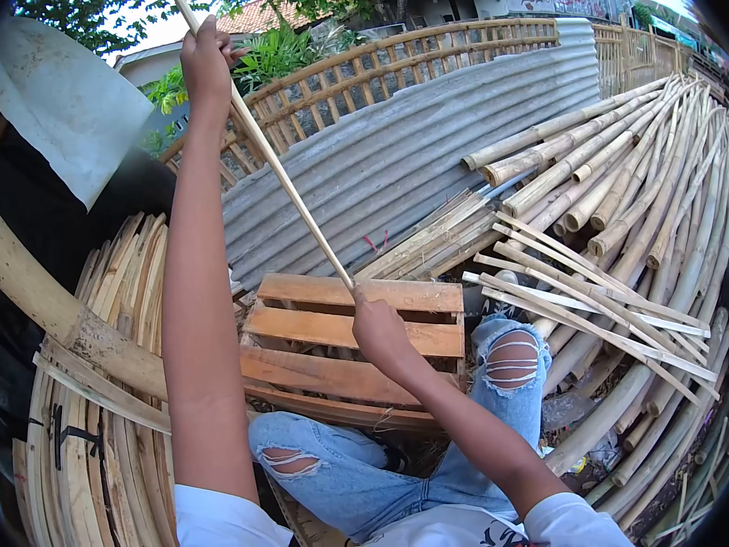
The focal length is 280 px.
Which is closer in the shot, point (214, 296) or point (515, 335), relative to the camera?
point (214, 296)

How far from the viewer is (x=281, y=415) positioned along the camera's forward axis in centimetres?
49.4

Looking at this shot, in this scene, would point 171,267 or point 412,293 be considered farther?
point 412,293

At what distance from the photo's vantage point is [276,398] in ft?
2.008

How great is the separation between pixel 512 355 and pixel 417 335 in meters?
0.289

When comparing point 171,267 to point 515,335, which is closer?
point 171,267

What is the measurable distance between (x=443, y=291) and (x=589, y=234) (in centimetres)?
64.6

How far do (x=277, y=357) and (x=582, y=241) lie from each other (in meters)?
1.104

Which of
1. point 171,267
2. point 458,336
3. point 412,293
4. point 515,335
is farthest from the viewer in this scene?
point 412,293

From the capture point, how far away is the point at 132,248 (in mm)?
734

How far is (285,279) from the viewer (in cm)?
80.2

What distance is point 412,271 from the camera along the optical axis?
3.262 ft

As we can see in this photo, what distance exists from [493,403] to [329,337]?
1.434ft

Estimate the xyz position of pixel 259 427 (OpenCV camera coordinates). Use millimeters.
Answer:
(-198, 298, 451)

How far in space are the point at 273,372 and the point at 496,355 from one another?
506 mm

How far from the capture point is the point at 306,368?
63.0 centimetres

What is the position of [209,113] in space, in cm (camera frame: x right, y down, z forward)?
(-14.2, -14.8, 19.7)

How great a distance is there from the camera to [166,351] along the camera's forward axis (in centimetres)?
17.7

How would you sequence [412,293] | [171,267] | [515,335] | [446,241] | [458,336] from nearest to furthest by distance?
[171,267] → [515,335] → [458,336] → [412,293] → [446,241]

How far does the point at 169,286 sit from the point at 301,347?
921 millimetres

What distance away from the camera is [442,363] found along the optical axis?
936 millimetres

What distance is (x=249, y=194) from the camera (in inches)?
36.82

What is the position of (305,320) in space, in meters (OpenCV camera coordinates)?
(-0.158, 0.125, 0.730)
